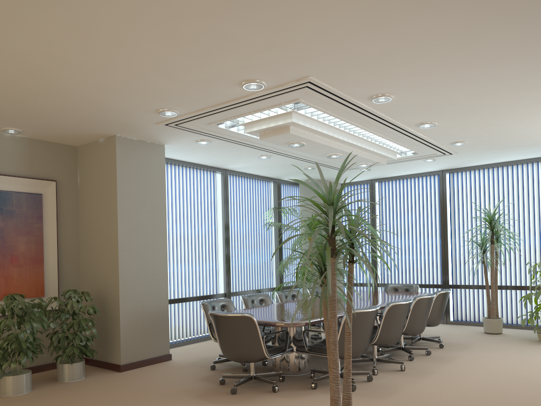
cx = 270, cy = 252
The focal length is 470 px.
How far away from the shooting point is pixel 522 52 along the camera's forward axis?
3801 millimetres

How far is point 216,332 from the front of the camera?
5.06 meters

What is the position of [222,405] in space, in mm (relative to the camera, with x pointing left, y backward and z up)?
(461, -4495, -1477)

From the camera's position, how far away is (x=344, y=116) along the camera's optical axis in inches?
215

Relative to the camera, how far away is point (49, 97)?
4.57m

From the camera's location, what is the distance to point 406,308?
220 inches

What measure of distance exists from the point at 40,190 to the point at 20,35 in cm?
316

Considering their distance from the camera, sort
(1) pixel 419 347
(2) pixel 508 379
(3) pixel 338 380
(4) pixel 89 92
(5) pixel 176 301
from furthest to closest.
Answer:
(5) pixel 176 301 → (1) pixel 419 347 → (2) pixel 508 379 → (4) pixel 89 92 → (3) pixel 338 380

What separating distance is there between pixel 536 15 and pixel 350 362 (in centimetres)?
270

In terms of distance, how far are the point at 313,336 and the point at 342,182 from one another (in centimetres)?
423

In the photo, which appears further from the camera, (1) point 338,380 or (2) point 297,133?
(2) point 297,133

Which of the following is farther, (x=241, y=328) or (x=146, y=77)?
(x=241, y=328)

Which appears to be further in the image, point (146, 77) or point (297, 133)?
point (297, 133)

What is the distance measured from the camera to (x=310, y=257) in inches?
115

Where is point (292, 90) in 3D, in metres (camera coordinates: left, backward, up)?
(-0.22, -4.53, 1.58)

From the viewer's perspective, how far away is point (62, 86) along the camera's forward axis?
429 cm

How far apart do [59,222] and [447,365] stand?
544cm

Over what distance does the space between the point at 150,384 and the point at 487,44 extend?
4709 millimetres

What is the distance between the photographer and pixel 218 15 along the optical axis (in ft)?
10.2

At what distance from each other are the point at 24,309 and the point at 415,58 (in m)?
4.70

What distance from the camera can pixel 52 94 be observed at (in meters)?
4.50

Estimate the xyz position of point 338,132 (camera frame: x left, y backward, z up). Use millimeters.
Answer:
(-884, -6064, 1563)

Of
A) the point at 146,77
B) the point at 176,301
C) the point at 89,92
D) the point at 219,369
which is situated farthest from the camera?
the point at 176,301
